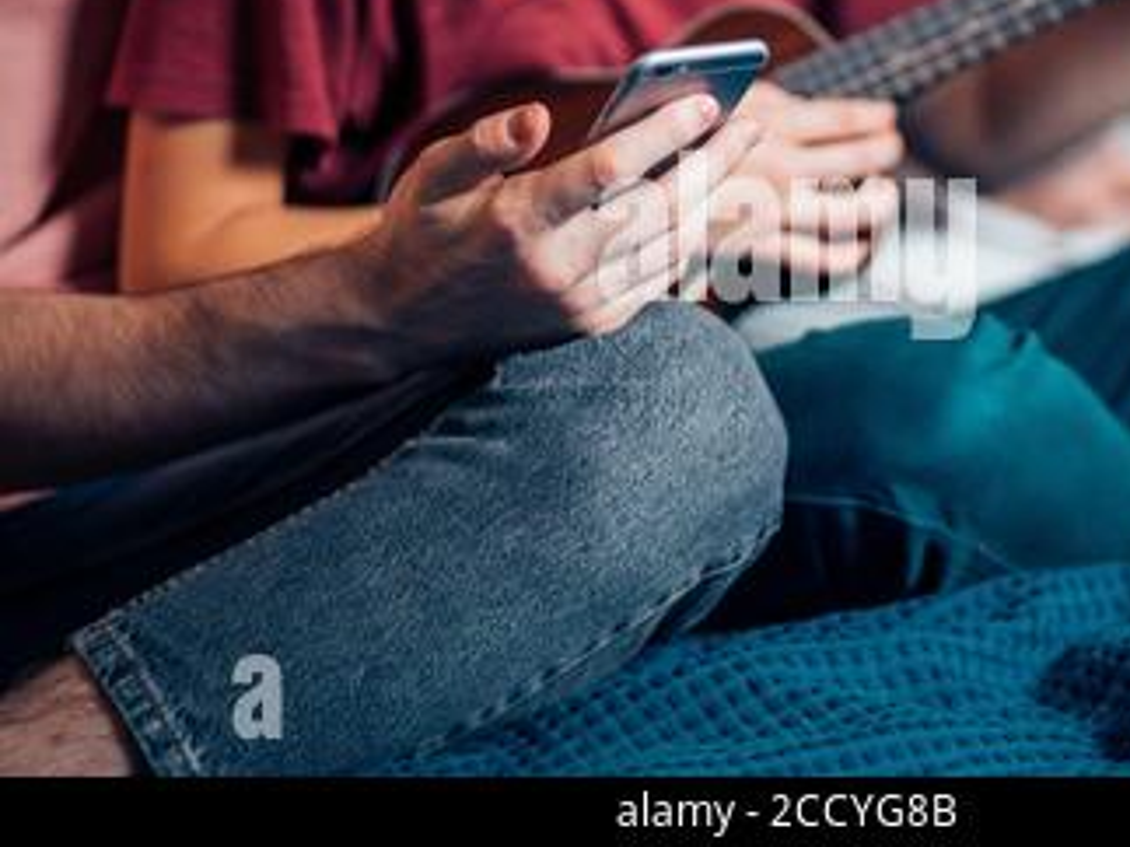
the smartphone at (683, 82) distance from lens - 44.3 inches
